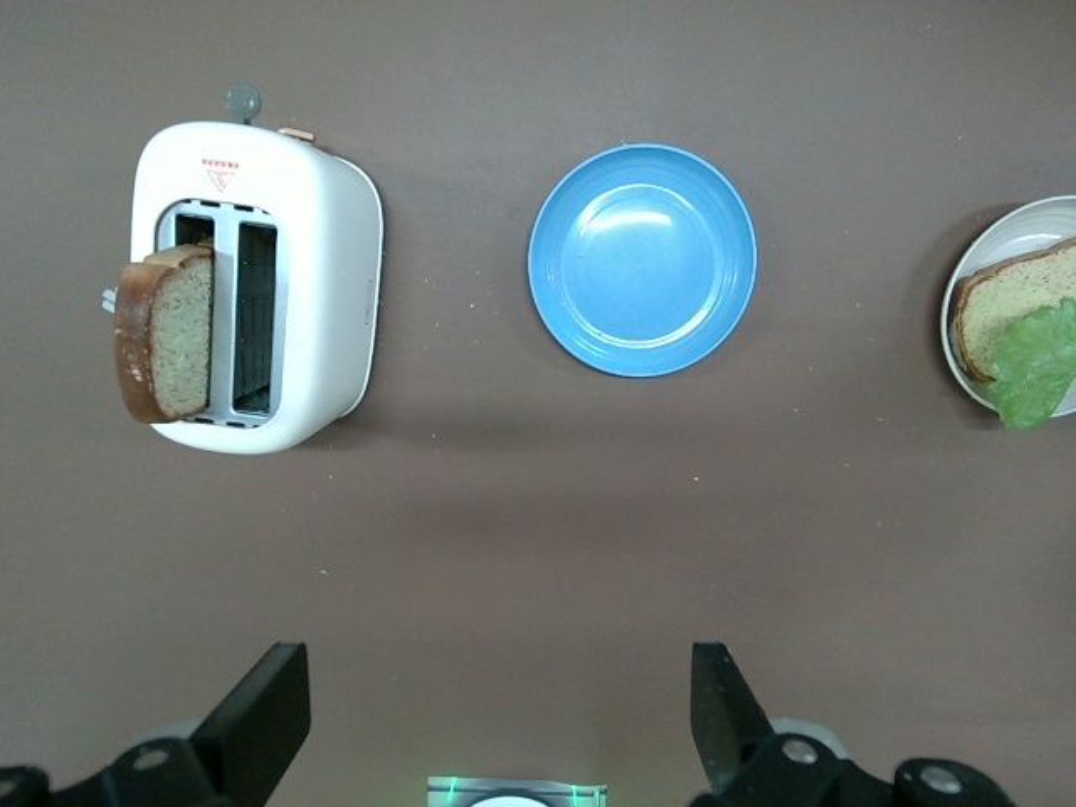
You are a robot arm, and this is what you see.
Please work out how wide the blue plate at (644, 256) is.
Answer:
Approximately 19.6 centimetres
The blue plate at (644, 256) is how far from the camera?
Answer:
Approximately 58.0 centimetres
